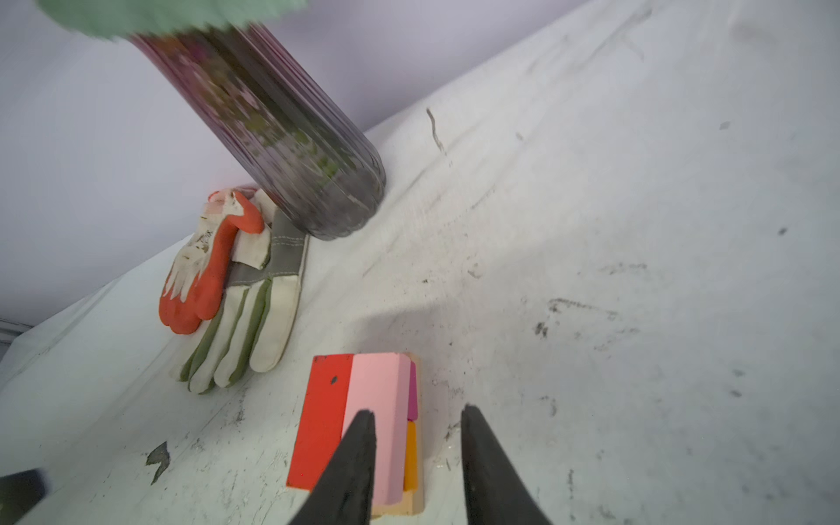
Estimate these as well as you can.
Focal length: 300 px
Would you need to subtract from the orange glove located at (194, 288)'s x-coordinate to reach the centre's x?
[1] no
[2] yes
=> 1
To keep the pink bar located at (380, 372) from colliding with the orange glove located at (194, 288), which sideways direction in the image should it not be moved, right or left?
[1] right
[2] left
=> 2
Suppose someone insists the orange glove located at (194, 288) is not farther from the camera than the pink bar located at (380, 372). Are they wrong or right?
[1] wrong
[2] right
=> 1
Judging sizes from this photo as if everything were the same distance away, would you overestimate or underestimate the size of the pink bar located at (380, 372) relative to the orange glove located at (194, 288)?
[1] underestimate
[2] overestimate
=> 2
